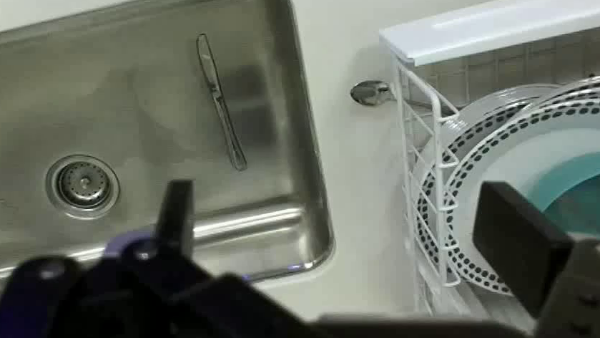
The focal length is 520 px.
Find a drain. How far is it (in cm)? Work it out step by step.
Position in the image: (82, 183)
Edges: (47, 186), (118, 186)
Size in pixels = 118 - 47 = 71 px
Real size ≈ 11.2 cm
Distance = focal length * real size / size in pixels = 520 * 11.2 / 71 = 82.0 cm
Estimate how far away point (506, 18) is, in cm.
50.4
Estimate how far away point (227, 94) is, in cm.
77.7
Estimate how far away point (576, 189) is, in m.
0.584
